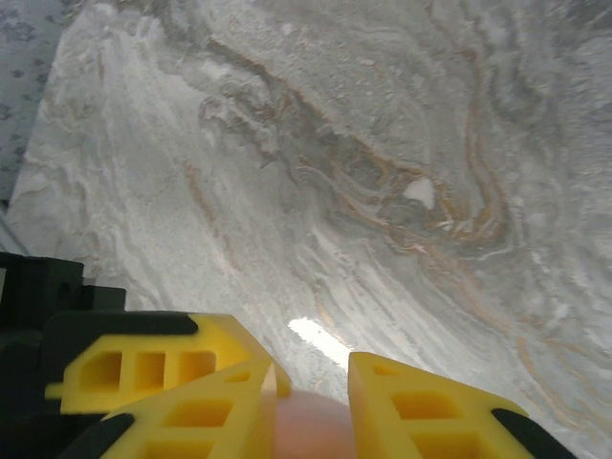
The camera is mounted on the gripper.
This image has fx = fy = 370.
Relative to the camera, the point at (x=54, y=232) sits at a depth of 475mm.
Relative to the camera, the point at (x=71, y=141) sits at a depth of 466mm.
Relative to the camera, the point at (x=285, y=79) sits at a depth of 306mm.
Relative to the camera, the point at (x=53, y=47) sits at a depth of 538mm.
Relative to the camera, the point at (x=349, y=48) sits at a depth of 278mm.
Relative to the camera, the point at (x=83, y=213) sits at a depth of 444mm.
Relative to the camera, the point at (x=292, y=342) sits at a depth of 292mm.
